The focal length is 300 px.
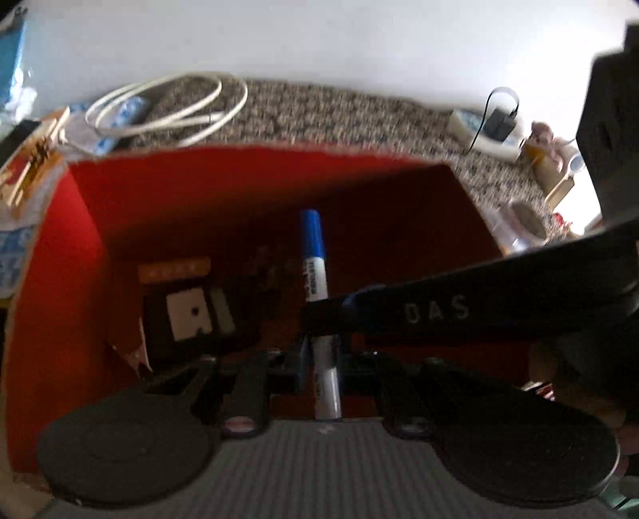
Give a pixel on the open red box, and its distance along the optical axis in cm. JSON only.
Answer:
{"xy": [80, 248], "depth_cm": 15.7}

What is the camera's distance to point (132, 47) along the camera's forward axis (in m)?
0.362

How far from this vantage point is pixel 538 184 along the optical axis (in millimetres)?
547

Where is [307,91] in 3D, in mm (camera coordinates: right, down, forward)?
(-42, -327, 487)

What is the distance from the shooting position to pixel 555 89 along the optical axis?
0.489 m

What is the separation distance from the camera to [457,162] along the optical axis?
472 mm

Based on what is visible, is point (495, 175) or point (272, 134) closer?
point (272, 134)

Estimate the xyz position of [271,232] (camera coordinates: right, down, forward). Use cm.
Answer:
(-4.9, -2.9, 24.8)

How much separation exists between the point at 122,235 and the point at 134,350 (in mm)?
94

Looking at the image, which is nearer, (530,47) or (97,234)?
(97,234)

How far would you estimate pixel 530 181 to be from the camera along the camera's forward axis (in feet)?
1.728

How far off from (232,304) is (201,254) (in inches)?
2.34

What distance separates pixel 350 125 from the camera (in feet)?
1.466

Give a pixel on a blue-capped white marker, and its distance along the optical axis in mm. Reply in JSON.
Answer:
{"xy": [316, 264], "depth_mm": 143}

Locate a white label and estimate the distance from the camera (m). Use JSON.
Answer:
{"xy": [196, 311], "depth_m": 0.213}

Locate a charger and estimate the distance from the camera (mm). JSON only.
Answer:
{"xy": [499, 124], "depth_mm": 459}

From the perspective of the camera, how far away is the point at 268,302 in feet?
0.788

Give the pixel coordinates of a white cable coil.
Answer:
(172, 108)

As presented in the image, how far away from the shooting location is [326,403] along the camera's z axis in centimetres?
11.1

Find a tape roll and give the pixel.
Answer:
(523, 228)

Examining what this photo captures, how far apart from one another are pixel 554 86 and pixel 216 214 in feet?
2.676

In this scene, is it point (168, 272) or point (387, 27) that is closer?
point (168, 272)

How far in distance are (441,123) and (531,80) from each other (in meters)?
0.292
